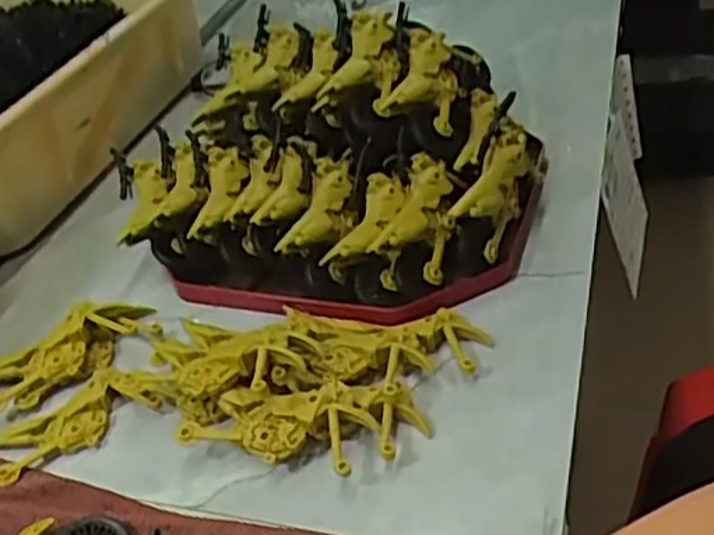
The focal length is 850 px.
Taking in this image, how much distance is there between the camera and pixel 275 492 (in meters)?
0.414

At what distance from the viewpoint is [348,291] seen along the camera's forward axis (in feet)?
1.660

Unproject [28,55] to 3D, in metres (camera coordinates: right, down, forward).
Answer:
(-0.272, -0.176, 0.709)

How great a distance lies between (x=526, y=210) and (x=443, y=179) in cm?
6.9

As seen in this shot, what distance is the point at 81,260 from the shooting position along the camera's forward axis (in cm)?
57.6

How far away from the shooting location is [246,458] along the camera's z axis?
0.429 metres

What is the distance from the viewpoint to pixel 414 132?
1.771ft

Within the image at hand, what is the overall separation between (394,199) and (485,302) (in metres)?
0.088

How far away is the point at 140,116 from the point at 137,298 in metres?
0.195

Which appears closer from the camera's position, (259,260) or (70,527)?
(70,527)

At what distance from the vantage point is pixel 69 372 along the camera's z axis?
1.573 ft

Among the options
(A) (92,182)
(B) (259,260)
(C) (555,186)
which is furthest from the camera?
(A) (92,182)

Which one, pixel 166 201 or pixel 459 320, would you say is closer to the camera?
pixel 459 320

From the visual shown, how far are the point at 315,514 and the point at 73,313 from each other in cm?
19.7

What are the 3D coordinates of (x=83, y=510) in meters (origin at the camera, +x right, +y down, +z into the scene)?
(-0.133, 0.118, 0.408)

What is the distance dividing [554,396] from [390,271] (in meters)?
0.120

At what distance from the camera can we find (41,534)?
1.273 feet

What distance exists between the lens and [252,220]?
0.519 metres

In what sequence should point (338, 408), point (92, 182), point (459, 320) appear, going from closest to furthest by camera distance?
point (338, 408)
point (459, 320)
point (92, 182)

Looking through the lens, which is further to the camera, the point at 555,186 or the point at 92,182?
the point at 92,182

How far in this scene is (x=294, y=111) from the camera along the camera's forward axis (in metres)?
0.587

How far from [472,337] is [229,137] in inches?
9.00

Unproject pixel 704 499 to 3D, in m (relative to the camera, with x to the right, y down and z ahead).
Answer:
(0.129, 0.086, 0.318)
